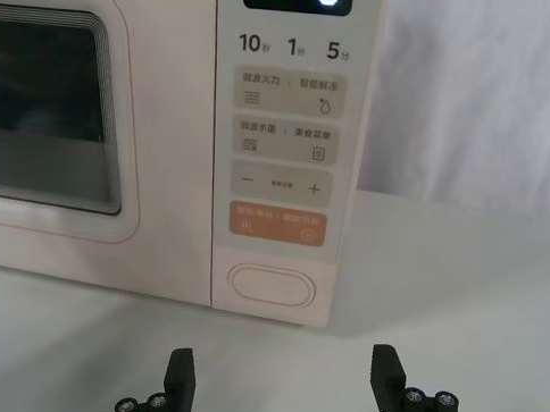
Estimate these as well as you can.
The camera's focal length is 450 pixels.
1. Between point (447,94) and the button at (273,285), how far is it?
395 mm.
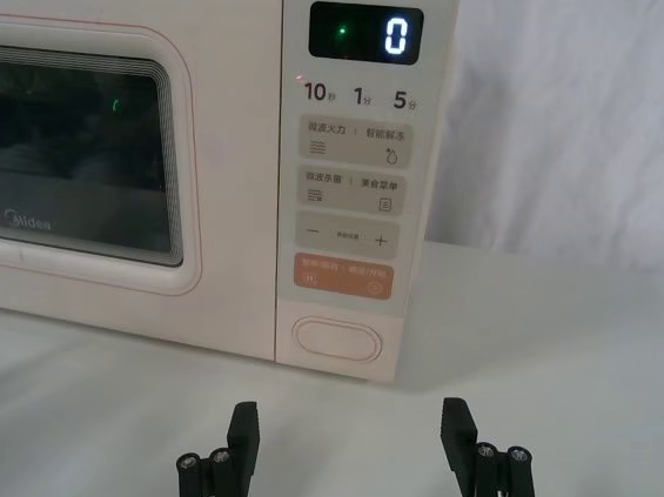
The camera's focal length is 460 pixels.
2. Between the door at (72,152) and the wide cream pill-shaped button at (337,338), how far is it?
199 mm.
